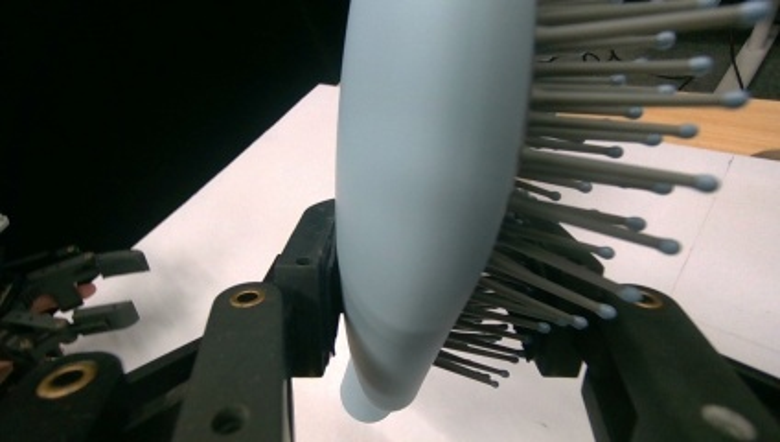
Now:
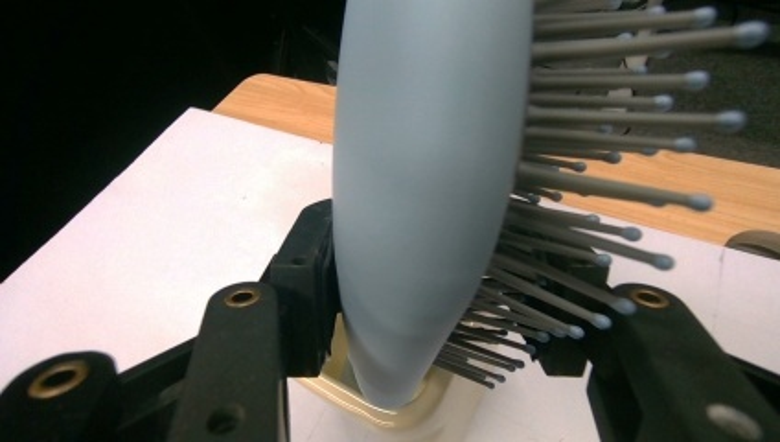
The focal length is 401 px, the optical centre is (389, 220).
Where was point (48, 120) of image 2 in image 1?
[207, 112]
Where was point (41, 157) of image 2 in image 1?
[199, 141]
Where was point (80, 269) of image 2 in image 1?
[245, 184]
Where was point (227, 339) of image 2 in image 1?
on the gripper
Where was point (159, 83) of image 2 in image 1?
[285, 87]
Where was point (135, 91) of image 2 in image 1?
[267, 92]
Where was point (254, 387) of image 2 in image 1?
on the gripper
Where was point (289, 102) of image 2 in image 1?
hidden
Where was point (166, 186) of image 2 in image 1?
[302, 134]
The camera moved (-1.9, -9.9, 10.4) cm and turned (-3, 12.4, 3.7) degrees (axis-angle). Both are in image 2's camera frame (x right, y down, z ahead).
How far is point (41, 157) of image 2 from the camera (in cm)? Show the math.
In image 1: (199, 141)
Lens distortion: small
Corrected for the turn = (199, 141) rotated by (3, -12.4, -3.7) degrees = (69, 123)
Shift in y = 123 − 157 = -34 px
Pixels from centre = 123 − 220 = -97 px
Depth = (focal length × move down − pixels from centre × move ahead) / shift = (401 × (-9.9) − (-97) × 10.4) / (-34) = (-3969.9 − (-1008.8)) / (-34) = -2961.1 / (-34) = 87.1 cm
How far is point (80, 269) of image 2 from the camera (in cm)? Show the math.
In image 1: (245, 184)
Lens distortion: small
Corrected for the turn = (245, 184) rotated by (3, -12.4, -3.7) degrees = (133, 171)
Shift in y = 171 − 269 = -98 px
Pixels from centre = 171 − 220 = -49 px
Depth = (focal length × move down − pixels from centre × move ahead) / shift = (401 × (-9.9) − (-49) × 10.4) / (-98) = (-3969.9 − (-509.6)) / (-98) = -3460.3 / (-98) = 35.3 cm
